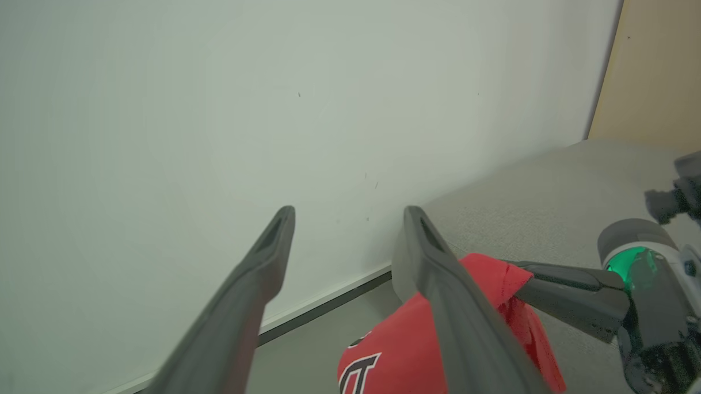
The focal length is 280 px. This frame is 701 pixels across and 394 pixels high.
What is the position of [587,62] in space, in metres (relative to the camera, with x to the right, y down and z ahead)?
(1.006, -0.571, 1.146)

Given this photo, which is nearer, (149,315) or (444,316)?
(444,316)

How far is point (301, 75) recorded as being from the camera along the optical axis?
538 mm

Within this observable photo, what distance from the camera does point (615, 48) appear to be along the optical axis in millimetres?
1117

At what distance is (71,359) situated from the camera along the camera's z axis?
0.46 meters

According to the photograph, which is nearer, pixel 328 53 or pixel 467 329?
pixel 467 329

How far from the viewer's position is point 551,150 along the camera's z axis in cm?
122.8

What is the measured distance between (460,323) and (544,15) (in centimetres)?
117.9

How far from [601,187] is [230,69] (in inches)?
33.16

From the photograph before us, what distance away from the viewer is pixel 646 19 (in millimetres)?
976

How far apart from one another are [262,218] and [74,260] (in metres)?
0.32

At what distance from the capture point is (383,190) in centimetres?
75.0

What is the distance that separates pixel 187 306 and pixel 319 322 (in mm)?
338

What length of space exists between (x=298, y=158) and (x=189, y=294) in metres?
0.36

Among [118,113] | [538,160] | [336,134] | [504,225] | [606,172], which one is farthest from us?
[538,160]

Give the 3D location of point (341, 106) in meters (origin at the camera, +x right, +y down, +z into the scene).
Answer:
(-0.018, -0.196, 0.606)

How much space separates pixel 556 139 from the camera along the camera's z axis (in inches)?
47.78

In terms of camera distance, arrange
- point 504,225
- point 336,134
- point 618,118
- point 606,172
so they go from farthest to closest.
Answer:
point 618,118
point 606,172
point 336,134
point 504,225

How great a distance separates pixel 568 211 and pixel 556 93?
785 millimetres

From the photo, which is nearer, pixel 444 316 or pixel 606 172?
pixel 444 316

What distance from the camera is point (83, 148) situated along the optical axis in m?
0.39

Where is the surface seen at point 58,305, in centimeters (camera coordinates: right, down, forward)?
(-49.1, 18.2, 42.7)

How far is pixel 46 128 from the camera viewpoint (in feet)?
1.19
